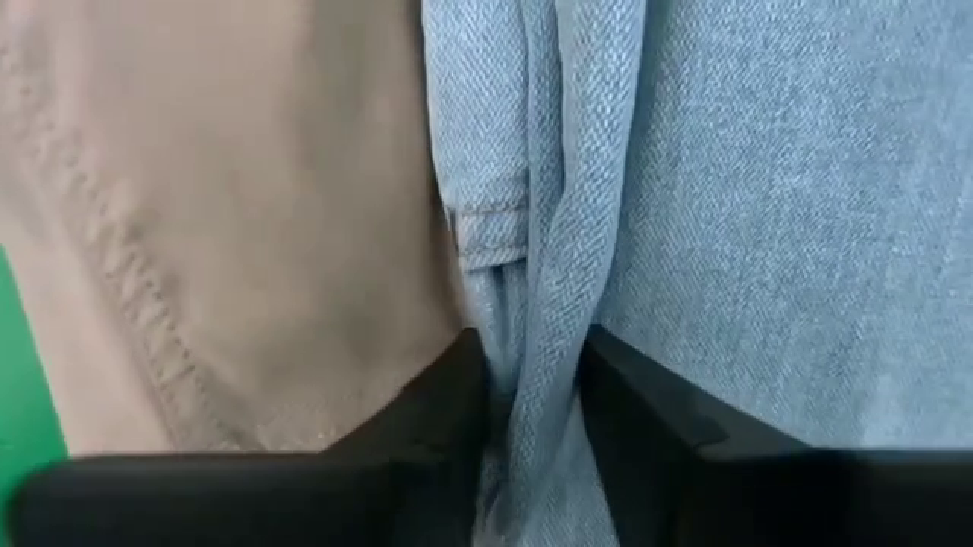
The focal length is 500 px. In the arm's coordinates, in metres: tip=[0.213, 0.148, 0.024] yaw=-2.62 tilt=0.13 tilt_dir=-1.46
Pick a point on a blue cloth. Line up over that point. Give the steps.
Blue cloth: pixel (704, 151)
Spot straight below the gripper: (536, 359)
Gap right in the picture ≈ 0.034 m
Gap up in the picture ≈ 0.045 m
Picture right, in the arm's axes = (cos(yaw), sin(yaw)) = (cos(-2.62), sin(-2.62)) = (-0.867, -0.498)
Picture up, in the arm's axes = (-sin(yaw), cos(yaw)) = (0.498, -0.867)
Move = gap right × picture right + gap up × picture up = 0.034 × (-0.867, -0.498) + 0.045 × (0.498, -0.867) = (-0.007, -0.056) m
New position = tip + move = (0.213, 0.148) + (-0.007, -0.056) = (0.206, 0.092) m
Distance to move = √((-0.007)² + (-0.056)²) = 0.056 m
Already lined up (within 0.02 m)? 0.056 ≥ 0.02, so no
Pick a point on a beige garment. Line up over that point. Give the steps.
Beige garment: pixel (224, 237)
Spot straight below the gripper: (536, 359)
Gap right in the picture ≈ -0.064 m
Gap up in the picture ≈ 0.027 m
Picture right, in the arm's axes = (cos(yaw), sin(yaw)) = (cos(-2.62), sin(-2.62)) = (-0.867, -0.498)
Picture up, in the arm's axes = (-sin(yaw), cos(yaw)) = (0.498, -0.867)
Move = gap right × picture right + gap up × picture up = -0.064 × (-0.867, -0.498) + 0.027 × (0.498, -0.867) = (0.069, 0.008) m
New position = tip + move = (0.213, 0.148) + (0.069, 0.008) = (0.282, 0.156) m
Distance to move = √(0.069² + 0.008²) = 0.069 m
Already lined up (within 0.02 m)? 0.069 ≥ 0.02, so no
